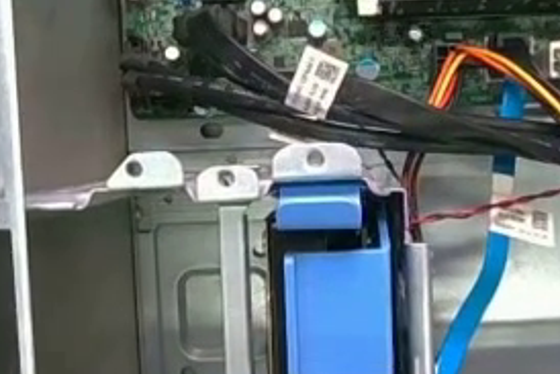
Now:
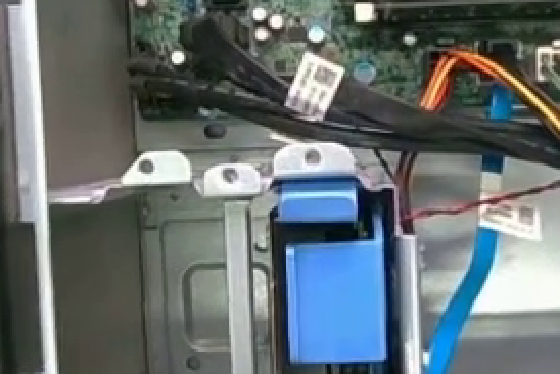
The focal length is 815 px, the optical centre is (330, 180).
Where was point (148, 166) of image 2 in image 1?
[135, 168]
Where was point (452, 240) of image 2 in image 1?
[461, 245]
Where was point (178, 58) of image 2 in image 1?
[172, 53]
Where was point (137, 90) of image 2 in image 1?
[129, 88]
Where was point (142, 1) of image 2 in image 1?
out of view
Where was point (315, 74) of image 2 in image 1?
[317, 70]
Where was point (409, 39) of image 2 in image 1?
[415, 34]
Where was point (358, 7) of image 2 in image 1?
[362, 0]
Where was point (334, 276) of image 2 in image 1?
[336, 287]
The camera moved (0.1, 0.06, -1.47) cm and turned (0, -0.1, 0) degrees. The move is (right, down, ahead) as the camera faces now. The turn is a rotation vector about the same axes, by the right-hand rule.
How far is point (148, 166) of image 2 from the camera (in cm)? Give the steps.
Same point in image 1: (135, 168)
Lens distortion: small
Without the rotation = (135, 168) rotated by (0, 0.1, 0) degrees = (137, 168)
Parallax in x = 137 - 148 = -11 px
Pixels from centre = 137 - 330 = -193 px
Depth = (focal length * move right - pixels from centre * move ahead) / parallax = (815 * 0.1 - (-193) * (-1.47)) / (-11) = (81.5 - 283.71) / (-11) = -202.21 / (-11) = 18.4 cm
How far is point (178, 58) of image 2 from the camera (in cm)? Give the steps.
Same point in image 1: (172, 53)
Lens distortion: small
Without the rotation = (172, 53) rotated by (0, 0.1, 0) degrees = (173, 53)
Parallax in x = 173 - 178 = -5 px, too small to triangulate
Depth ~ 30.5 cm
